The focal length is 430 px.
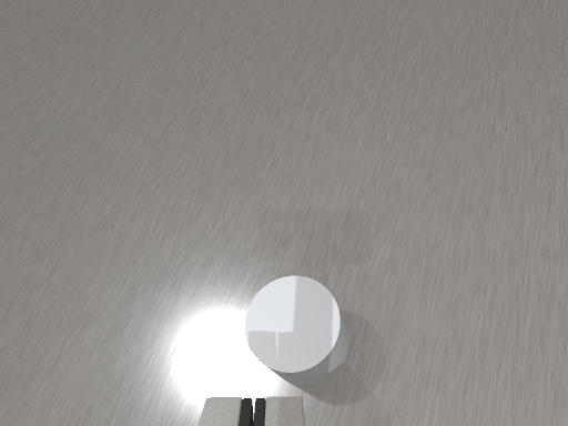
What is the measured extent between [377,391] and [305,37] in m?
0.235

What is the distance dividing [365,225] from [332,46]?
0.461 ft

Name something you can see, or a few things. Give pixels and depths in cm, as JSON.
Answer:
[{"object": "cylinder", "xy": [297, 331], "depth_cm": 17.0}]

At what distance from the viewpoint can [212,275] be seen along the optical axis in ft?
0.748

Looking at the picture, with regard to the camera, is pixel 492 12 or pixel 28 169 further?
pixel 28 169

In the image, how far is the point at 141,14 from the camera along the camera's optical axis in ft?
1.204

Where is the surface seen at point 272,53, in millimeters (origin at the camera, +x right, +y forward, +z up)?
(-8, 305, 112)

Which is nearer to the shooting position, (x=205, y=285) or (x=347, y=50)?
(x=205, y=285)

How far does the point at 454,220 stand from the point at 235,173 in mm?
124

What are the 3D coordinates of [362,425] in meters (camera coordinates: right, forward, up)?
(0.032, 0.178, -0.087)

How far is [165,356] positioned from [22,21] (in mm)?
368

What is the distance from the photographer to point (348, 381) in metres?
0.188

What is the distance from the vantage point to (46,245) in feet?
0.866

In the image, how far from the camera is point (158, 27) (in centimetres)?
35.2

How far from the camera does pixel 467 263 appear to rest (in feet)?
0.660

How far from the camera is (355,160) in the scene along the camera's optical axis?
0.244 metres

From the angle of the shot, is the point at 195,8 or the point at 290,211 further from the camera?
the point at 195,8

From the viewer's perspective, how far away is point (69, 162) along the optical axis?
296 millimetres
